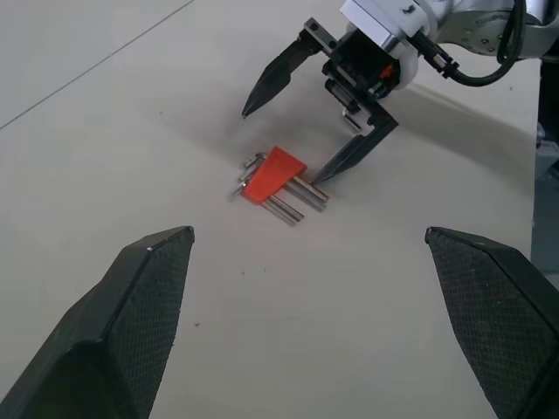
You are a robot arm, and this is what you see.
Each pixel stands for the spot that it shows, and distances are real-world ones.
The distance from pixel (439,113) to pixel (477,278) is 29.4 cm.
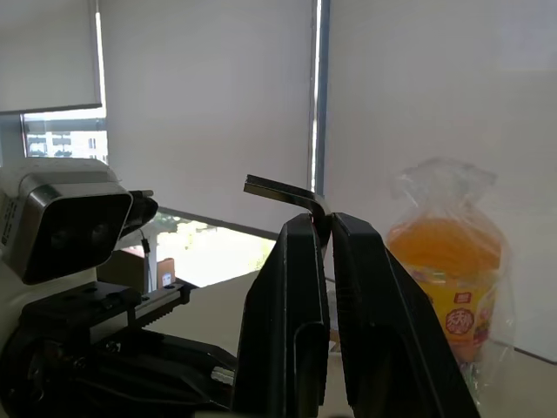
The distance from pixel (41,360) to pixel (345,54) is 75.5 cm.
